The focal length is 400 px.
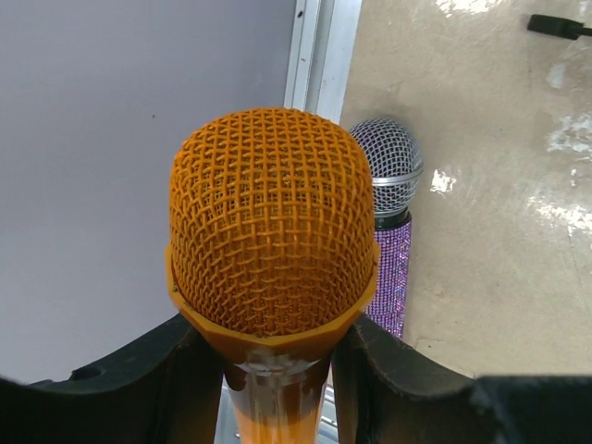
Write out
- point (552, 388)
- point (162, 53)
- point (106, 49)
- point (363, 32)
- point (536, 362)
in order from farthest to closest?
point (536, 362) > point (363, 32) > point (162, 53) > point (106, 49) > point (552, 388)

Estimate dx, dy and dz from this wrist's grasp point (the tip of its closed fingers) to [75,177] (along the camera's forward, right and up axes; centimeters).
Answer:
(1.5, -8.4, 4.4)

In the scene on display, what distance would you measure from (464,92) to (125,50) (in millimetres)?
174

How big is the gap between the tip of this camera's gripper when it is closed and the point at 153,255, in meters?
0.110

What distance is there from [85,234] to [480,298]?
23.9cm

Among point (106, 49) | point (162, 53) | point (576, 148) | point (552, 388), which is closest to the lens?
point (552, 388)

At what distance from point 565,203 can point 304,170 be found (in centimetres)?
20.3

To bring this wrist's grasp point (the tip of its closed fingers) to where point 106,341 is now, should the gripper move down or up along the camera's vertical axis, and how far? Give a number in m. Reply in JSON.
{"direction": "down", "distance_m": 0.040}

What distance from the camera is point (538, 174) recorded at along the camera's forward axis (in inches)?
8.67

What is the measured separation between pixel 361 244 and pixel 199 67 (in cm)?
15.9

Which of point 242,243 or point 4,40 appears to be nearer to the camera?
point 242,243

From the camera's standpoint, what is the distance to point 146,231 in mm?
215

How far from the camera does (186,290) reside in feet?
0.291

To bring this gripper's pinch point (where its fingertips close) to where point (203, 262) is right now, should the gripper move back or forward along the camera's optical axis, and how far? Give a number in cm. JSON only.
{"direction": "back", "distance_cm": 6.5}

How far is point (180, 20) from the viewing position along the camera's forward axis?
0.186 metres

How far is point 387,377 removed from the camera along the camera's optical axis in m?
0.065

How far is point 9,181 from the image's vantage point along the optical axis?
13.9cm

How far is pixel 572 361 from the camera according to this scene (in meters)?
0.254

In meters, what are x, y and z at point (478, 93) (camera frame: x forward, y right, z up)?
(0.218, 0.101, 0.071)

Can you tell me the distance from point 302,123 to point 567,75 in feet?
0.583

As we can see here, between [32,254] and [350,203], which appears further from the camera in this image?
[32,254]

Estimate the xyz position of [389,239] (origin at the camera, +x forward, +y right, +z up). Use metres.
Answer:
(0.231, 0.055, -0.010)

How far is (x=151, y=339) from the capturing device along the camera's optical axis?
9.1cm

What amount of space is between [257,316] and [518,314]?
0.235m

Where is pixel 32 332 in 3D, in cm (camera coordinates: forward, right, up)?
(17.0, -11.3, -4.8)

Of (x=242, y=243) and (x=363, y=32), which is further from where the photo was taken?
(x=363, y=32)

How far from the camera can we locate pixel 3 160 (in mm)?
135
